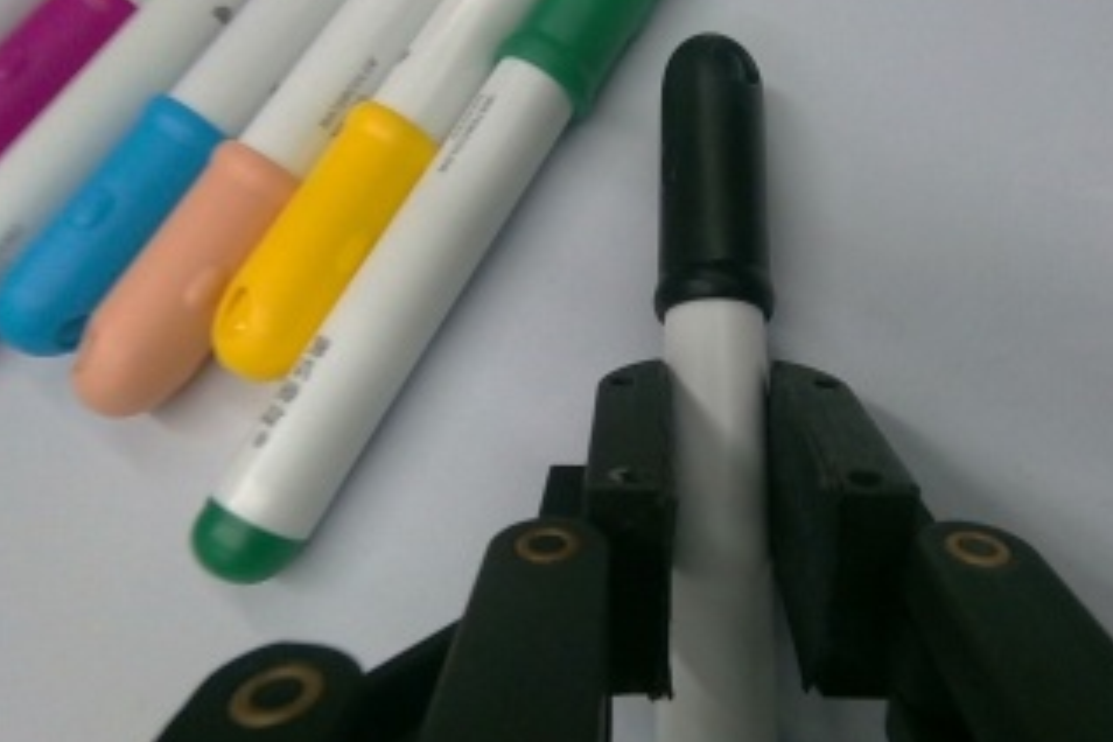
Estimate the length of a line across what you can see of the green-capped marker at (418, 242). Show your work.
Actual size ≈ 1.5 cm
Edges: (390, 224), (470, 276)
Size in the image = √((470 − 390)² + (276 − 224)²) = 95 px
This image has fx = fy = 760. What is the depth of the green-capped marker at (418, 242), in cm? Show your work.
Depth = focal length × actual size ÷ size in the image = 760 × 1.5 ÷ 95 = 12.0 cm
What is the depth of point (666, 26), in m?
0.140
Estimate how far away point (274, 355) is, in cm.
11.8
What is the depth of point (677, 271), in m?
0.094
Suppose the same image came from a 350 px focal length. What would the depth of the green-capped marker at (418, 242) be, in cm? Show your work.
Depth = focal length × actual size ÷ size in the image = 350 × 1.5 ÷ 95 = 5.5 cm
